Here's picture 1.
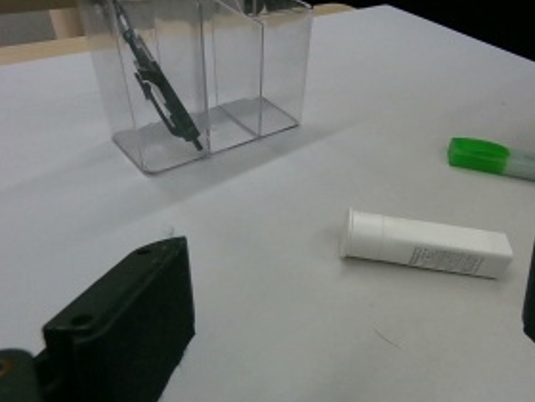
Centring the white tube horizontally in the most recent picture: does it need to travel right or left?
left
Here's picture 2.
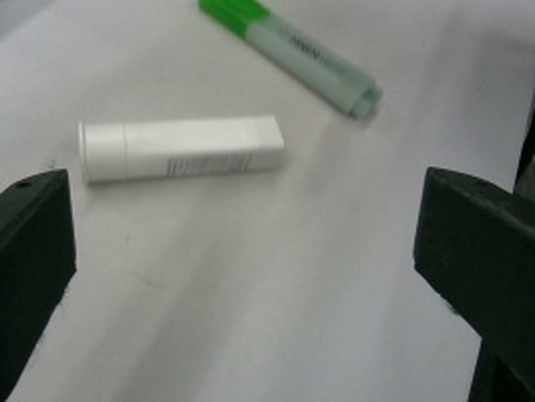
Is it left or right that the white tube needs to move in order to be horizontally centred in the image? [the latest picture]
right
